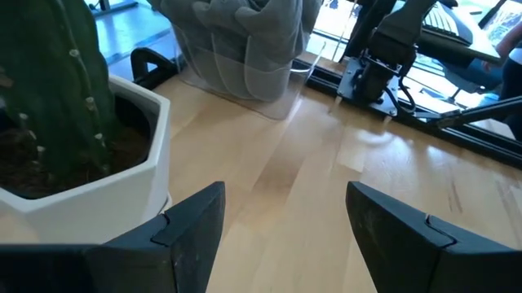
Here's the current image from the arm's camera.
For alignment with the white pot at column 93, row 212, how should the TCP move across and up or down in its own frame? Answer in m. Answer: 0.128 left, then 0.048 down
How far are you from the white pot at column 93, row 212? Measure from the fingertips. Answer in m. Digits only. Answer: 0.149
